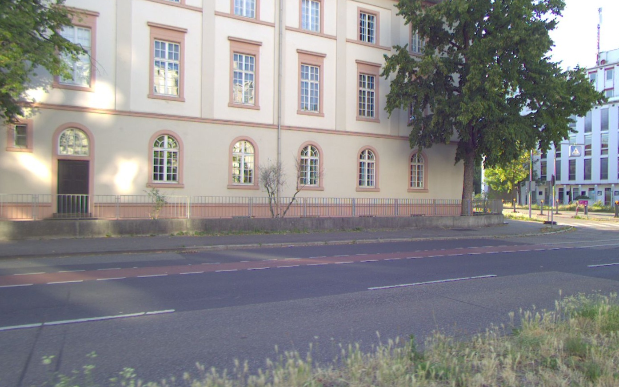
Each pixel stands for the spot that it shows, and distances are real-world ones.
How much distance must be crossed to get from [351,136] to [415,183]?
5.19 meters

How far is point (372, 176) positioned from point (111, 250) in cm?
1545

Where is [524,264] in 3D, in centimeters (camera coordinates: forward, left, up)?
(927, -469, -150)

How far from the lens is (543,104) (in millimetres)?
22884

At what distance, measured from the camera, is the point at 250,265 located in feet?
31.0

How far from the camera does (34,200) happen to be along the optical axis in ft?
58.6

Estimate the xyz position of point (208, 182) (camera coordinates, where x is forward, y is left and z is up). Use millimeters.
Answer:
(20793, 4681, 507)

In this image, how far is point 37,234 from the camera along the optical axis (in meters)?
14.4

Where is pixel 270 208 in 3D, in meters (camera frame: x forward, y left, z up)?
(19.76, 1.74, -0.63)

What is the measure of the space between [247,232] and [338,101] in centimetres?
1030

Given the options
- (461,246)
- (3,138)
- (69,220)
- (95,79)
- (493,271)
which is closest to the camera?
(493,271)

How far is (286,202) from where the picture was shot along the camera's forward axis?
64.6 ft

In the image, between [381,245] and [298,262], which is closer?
[298,262]

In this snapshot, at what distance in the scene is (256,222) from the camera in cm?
1743

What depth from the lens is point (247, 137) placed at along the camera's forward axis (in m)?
21.6

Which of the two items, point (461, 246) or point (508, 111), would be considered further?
point (508, 111)

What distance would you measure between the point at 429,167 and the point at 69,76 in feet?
62.8

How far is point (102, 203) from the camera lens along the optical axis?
18.9 meters

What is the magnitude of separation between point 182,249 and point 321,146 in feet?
38.5

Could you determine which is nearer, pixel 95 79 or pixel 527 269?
pixel 527 269

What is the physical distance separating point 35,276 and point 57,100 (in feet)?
40.1

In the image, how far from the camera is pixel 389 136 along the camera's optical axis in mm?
25121

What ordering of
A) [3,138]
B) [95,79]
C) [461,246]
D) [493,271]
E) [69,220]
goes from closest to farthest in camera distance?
[493,271], [461,246], [69,220], [3,138], [95,79]
